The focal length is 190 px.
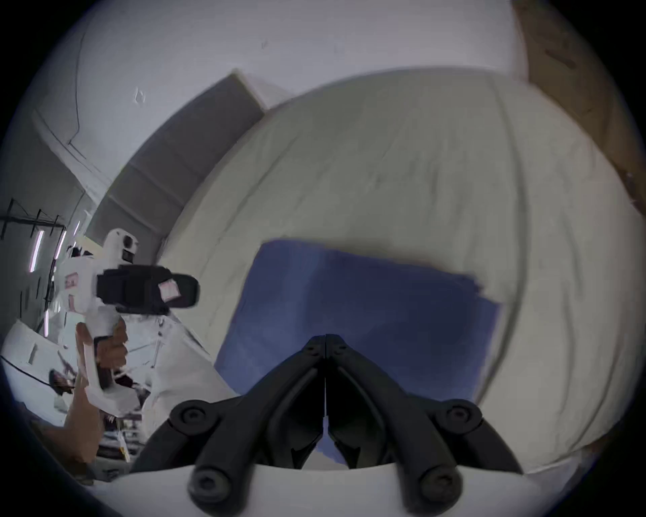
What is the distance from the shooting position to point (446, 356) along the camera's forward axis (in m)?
0.110

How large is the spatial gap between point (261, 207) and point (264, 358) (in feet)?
0.868

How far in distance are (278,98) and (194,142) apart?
0.593 m

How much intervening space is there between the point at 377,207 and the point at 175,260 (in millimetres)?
547

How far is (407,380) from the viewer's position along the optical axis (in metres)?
0.120

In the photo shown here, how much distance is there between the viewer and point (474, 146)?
8.00 inches

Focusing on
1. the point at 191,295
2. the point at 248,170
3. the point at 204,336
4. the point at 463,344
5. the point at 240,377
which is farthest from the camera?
the point at 248,170

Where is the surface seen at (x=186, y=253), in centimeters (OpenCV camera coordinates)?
(-35.6, -1.3, 42.0)

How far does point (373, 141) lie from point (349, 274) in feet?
0.865

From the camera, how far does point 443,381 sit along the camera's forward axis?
0.107m

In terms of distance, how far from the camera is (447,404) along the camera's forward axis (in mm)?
44

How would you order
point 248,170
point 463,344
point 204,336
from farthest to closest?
point 248,170 > point 204,336 > point 463,344

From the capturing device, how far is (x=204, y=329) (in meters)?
0.269

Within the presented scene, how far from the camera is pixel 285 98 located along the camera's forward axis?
0.871 metres

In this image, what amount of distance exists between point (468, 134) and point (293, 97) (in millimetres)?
1043

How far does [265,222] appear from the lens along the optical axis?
31.2cm

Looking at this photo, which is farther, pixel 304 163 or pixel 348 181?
pixel 304 163

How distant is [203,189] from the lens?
2.039 ft

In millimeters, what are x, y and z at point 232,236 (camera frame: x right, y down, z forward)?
(-174, -44, 343)

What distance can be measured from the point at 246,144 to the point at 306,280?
0.721 meters

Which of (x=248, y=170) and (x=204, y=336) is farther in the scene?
(x=248, y=170)

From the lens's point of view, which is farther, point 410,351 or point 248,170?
point 248,170

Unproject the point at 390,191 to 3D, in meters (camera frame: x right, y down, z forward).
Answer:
(0.089, -0.089, 0.232)
